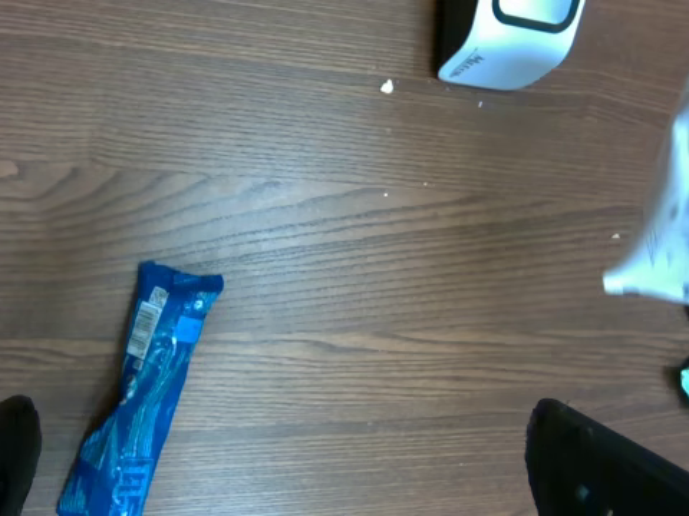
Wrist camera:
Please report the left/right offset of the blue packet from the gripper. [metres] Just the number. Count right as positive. -0.113
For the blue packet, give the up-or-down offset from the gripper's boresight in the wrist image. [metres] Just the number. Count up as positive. -0.198
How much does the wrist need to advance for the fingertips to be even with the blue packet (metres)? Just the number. 0.141
